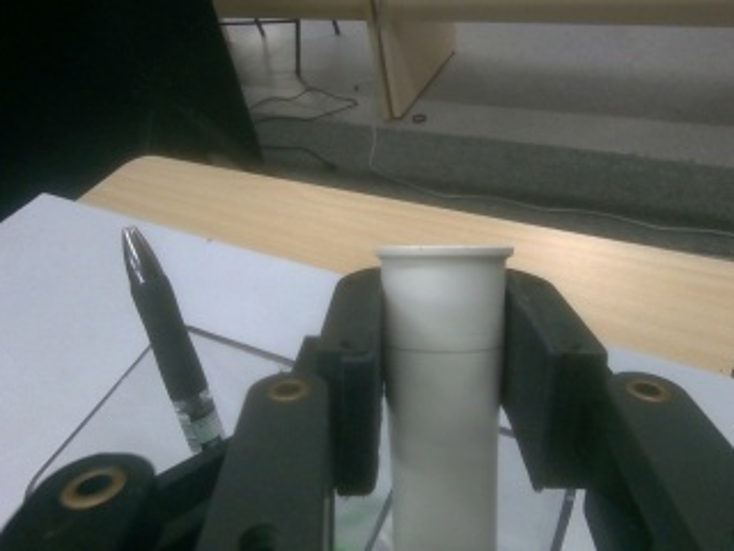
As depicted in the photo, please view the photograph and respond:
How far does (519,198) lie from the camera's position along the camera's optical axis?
53.80 inches

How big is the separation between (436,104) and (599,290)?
5.258ft

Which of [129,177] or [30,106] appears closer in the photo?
[129,177]

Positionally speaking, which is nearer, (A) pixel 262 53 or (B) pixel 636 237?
(B) pixel 636 237

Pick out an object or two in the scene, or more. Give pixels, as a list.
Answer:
- white marker [446, 379]

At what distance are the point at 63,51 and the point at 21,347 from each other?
3.444 feet

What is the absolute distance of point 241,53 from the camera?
7.742 ft

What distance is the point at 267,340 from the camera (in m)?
0.292

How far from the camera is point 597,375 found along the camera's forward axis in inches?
2.68

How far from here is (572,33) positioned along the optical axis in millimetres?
1994

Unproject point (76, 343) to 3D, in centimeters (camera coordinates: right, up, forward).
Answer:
(-17.9, -4.2, 31.8)

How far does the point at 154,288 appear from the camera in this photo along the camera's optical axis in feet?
0.494

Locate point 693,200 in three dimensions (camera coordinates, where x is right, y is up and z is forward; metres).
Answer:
(0.856, 0.196, 1.250)

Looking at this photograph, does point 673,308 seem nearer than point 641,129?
Yes

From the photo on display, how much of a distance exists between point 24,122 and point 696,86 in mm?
1914

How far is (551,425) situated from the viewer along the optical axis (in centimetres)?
7.0

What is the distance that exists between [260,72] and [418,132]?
0.913 metres

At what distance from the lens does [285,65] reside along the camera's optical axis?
2190mm
